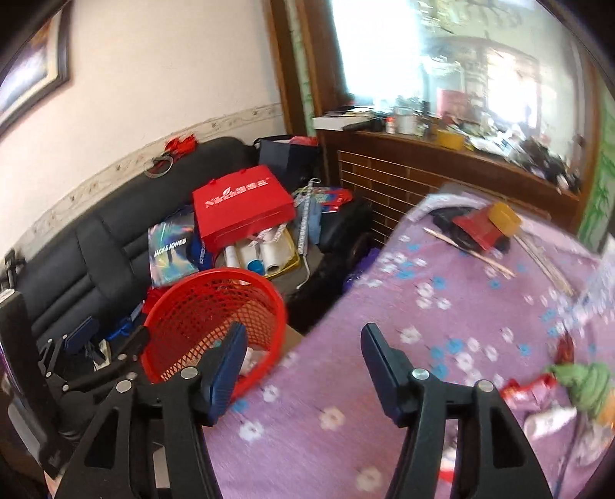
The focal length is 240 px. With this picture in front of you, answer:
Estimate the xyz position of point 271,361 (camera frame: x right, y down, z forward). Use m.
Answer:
(-0.033, 0.100, 0.233)

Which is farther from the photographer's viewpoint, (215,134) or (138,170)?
(215,134)

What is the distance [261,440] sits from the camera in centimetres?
18.6

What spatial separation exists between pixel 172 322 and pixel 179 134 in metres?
1.150

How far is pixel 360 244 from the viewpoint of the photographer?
1.034 metres

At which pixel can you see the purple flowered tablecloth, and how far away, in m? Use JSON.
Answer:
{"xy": [442, 307], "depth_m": 0.280}

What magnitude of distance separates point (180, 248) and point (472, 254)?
35.04 inches

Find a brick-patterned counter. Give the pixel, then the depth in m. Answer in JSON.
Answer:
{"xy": [404, 180], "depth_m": 0.831}

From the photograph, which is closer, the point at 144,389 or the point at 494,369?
the point at 144,389

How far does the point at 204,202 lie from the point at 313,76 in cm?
78.9

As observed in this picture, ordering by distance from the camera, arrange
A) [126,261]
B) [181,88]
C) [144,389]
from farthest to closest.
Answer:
[181,88] > [126,261] > [144,389]

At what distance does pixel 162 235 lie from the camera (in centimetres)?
83.2

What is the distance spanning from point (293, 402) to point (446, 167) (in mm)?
830

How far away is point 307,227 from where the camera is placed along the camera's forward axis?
900 millimetres

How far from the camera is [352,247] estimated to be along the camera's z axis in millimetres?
1011

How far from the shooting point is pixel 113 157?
31.48 inches

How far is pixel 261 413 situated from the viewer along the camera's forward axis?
0.210m

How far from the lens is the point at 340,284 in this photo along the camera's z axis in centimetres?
96.5

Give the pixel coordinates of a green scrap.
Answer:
[584, 384]

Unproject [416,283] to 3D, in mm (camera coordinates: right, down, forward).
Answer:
(165, 26, 317)
